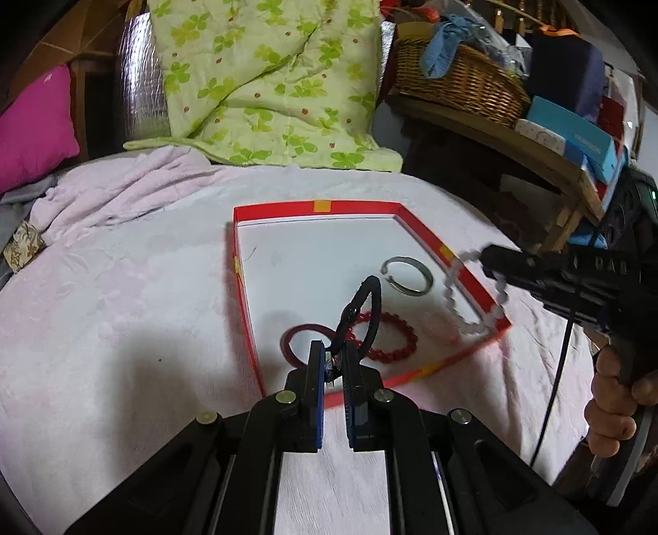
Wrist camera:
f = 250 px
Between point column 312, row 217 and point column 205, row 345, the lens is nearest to point column 205, row 345.
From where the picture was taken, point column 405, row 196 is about 520 mm away.
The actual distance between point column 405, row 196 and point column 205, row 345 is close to 491 mm.
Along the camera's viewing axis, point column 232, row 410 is 162 mm out.
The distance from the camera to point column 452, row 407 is 182 mm.
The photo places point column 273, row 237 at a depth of 310 mm.
